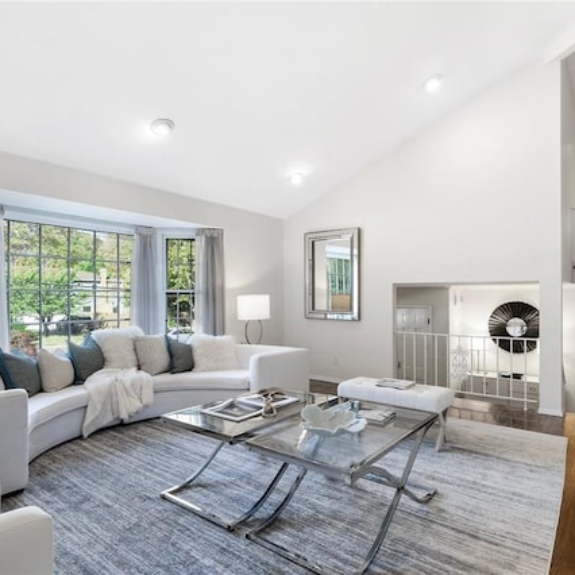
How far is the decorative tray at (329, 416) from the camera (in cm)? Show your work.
Edge pixels: (301, 424), (366, 422)
Real size ≈ 37.0 cm
Apparent size = √((366 - 301)² + (424 - 422)²) = 65 px
Focal length ≈ 410 px
Distance from the camera = focal length × real size / apparent size = 410 × 37.0 / 65 = 233.4 cm
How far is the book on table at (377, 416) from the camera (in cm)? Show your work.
Edge pixels: (358, 416), (395, 416)
Real size ≈ 23.0 cm
Apparent size = 395 - 358 = 37 px
Distance from the camera = focal length × real size / apparent size = 410 × 23.0 / 37 = 254.9 cm
